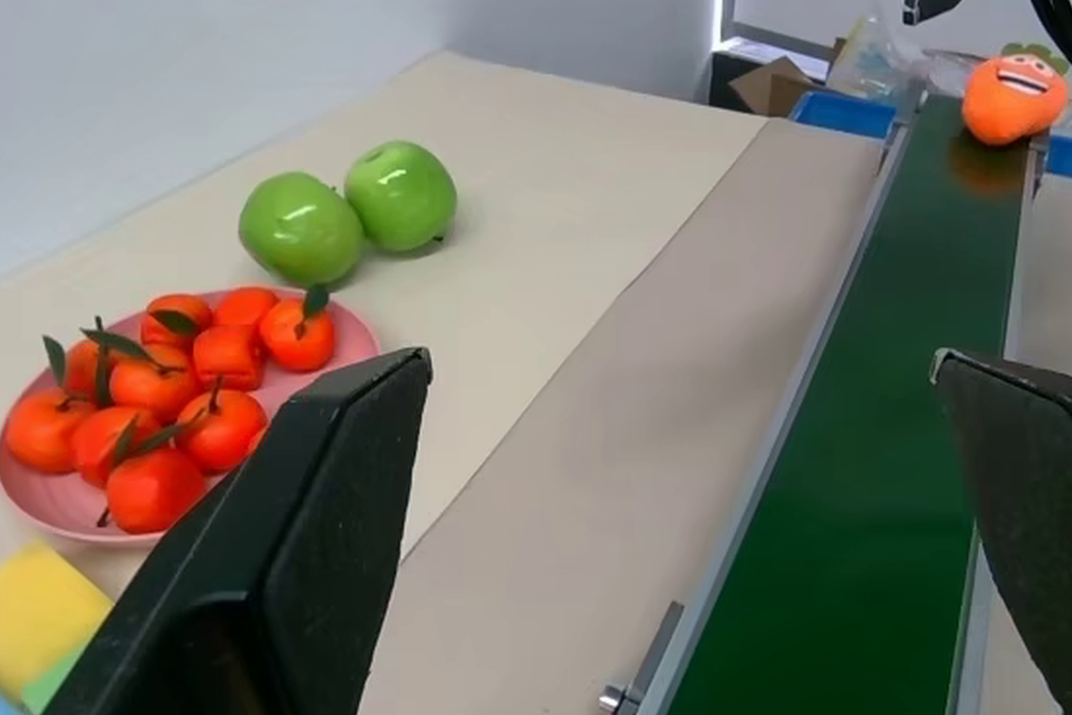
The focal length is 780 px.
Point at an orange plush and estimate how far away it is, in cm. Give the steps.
Position in the image: (1016, 98)
Edges: (998, 57), (1028, 135)
Size in the image = √((1028 - 998)² + (135 - 57)²) = 84 px
True size ≈ 6.8 cm
Distance = focal length × true size / size in the image = 780 × 6.8 / 84 = 63.1 cm
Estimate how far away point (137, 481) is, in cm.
35.5
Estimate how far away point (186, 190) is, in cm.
63.8
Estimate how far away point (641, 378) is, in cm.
46.5
